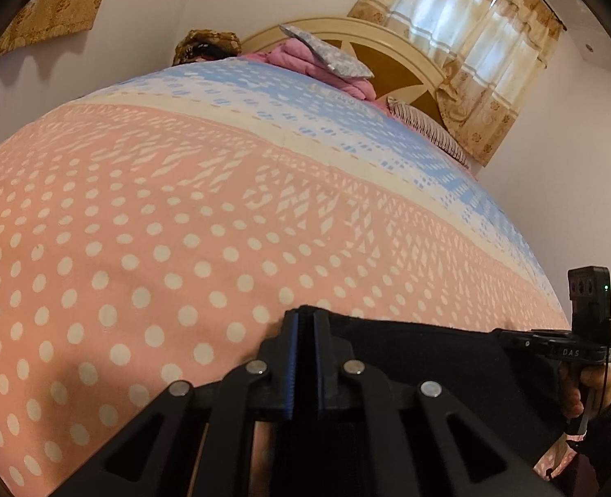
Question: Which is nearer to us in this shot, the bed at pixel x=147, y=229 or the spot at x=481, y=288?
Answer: The bed at pixel x=147, y=229, I think.

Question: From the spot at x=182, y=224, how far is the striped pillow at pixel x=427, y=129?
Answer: They're about 1.597 m apart.

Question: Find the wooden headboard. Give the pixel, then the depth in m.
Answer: x=393, y=57, 1.230 m

